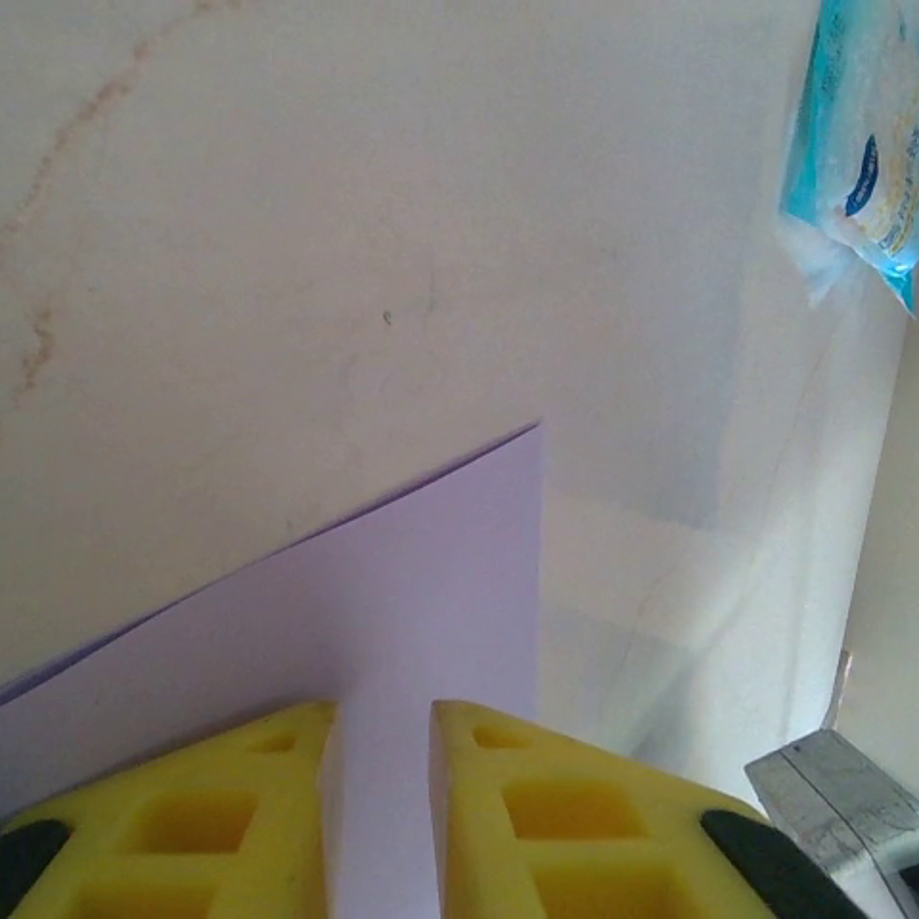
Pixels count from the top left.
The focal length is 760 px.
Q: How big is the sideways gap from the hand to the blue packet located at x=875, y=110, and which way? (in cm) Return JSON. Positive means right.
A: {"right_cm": 15.3}
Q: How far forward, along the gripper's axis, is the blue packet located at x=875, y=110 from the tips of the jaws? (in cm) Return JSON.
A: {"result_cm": 18.5}
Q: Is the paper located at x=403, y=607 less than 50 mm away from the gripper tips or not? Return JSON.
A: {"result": true}
